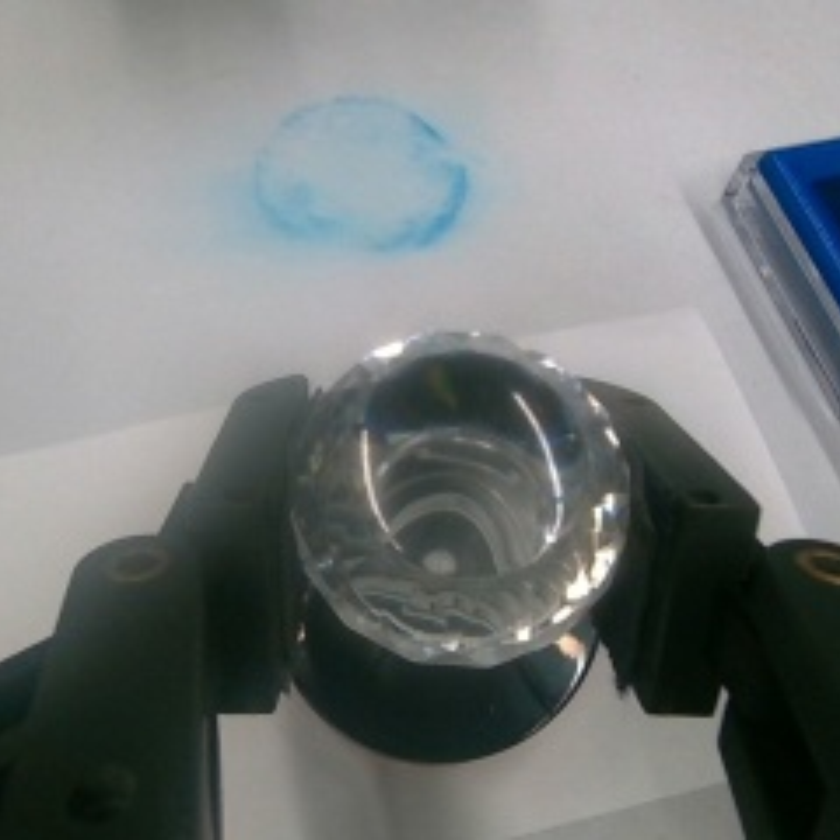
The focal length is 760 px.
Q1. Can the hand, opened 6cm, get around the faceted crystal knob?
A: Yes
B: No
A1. A

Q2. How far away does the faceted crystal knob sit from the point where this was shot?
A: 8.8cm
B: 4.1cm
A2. A

